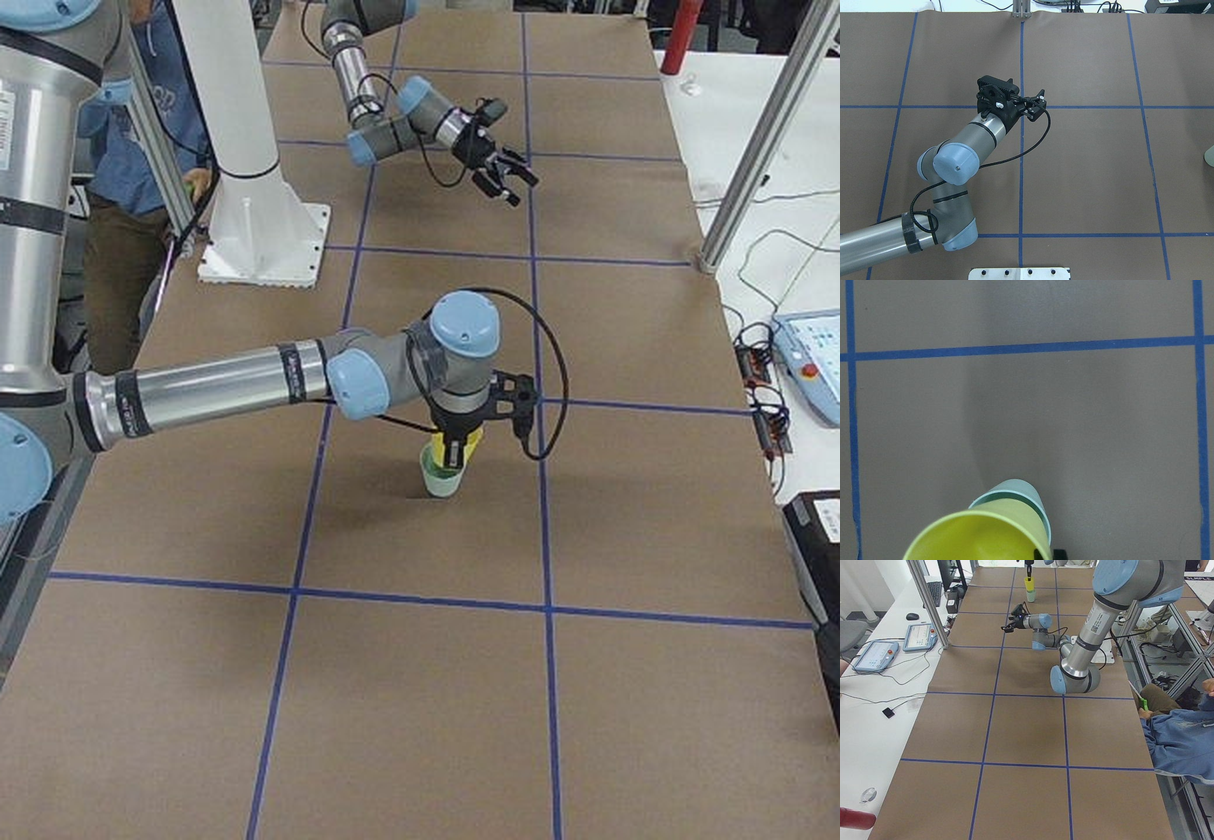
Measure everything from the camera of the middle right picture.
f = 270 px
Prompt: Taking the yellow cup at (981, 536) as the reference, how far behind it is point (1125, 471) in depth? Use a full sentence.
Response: The offset in depth of point (1125, 471) relative to the yellow cup at (981, 536) is 10 cm.

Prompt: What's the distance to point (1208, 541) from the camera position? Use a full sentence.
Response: The scene depth at point (1208, 541) is 30 cm.

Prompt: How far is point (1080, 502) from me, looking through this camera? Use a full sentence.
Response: Looking through the camera, point (1080, 502) is about 31 cm away.

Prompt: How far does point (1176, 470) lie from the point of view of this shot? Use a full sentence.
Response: The distance between the lens and point (1176, 470) is 30 cm.

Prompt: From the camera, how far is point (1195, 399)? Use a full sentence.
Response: Relative to the camera, point (1195, 399) sits at a depth of 30 cm.

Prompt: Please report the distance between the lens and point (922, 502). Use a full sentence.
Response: The camera is separated from point (922, 502) by 32 cm.

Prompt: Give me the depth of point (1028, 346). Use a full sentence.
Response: From where the picture was taken, point (1028, 346) is about 31 cm away.

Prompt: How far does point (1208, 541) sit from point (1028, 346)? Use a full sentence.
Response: The estimated distance from point (1208, 541) to point (1028, 346) is 30 cm.

